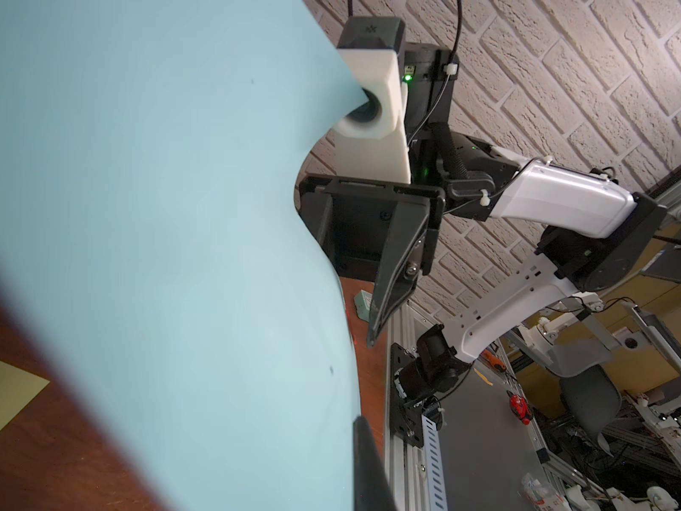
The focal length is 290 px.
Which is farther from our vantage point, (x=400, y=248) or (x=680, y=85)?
(x=680, y=85)

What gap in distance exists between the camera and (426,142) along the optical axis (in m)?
0.265

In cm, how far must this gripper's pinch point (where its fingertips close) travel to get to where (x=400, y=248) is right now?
9.8

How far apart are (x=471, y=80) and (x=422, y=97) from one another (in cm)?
42.6

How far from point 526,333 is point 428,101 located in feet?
4.242

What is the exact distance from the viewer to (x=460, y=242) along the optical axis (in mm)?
716

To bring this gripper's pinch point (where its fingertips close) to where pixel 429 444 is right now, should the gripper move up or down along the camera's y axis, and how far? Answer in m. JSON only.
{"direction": "down", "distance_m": 0.258}

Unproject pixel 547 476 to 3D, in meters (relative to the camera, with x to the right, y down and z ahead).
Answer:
(0.494, 0.492, 0.643)

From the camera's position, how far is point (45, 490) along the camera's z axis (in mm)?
226

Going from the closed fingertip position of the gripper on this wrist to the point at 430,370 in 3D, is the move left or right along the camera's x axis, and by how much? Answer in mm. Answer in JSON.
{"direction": "right", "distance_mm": 150}

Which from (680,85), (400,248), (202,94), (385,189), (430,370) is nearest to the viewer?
(202,94)

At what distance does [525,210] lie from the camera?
0.313 meters

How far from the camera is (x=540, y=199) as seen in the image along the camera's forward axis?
306 millimetres

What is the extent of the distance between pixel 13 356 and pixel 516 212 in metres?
0.508

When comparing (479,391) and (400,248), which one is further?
(479,391)

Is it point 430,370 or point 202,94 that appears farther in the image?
point 430,370

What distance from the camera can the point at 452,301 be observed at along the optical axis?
79.4cm

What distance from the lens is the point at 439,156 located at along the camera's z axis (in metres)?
0.265

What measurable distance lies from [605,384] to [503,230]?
47.21 inches

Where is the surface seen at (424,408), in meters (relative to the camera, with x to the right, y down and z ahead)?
(0.162, 0.274, 0.535)

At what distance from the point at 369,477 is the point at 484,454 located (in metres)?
0.663

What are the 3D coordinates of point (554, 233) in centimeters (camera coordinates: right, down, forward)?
(30.4, -2.8, 39.3)

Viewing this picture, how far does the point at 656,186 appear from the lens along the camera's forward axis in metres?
0.588

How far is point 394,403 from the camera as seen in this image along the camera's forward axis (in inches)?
19.56

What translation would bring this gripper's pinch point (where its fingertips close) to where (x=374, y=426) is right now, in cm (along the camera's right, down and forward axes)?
(5.1, 20.3, 35.6)

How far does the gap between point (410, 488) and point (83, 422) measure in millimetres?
407

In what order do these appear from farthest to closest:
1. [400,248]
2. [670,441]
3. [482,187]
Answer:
[670,441] → [482,187] → [400,248]
